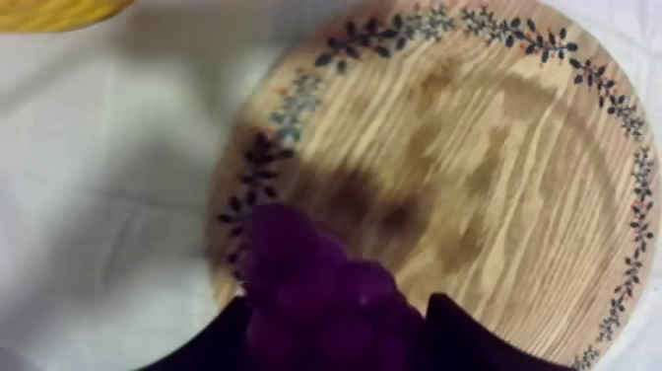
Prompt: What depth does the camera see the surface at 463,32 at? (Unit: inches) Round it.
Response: Looks like 8 in.

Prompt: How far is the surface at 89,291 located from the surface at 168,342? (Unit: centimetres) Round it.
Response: I get 7 cm.

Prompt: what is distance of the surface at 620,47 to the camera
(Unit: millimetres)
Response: That's 200 mm.

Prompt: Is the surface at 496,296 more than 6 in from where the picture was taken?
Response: Yes

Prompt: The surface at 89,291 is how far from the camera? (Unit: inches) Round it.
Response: Its depth is about 9 in.

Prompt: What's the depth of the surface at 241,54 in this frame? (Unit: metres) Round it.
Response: 0.21 m, roughly.

